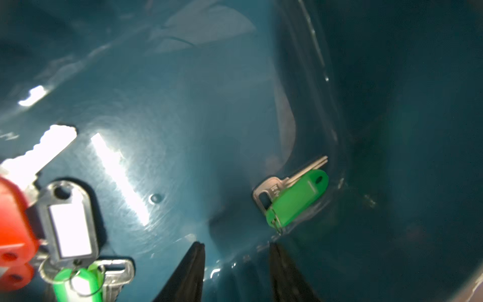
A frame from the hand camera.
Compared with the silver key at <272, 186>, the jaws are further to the left in the image.
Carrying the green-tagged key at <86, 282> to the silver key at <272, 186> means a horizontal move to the right in the frame.
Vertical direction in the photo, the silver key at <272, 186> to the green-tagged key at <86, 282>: down.
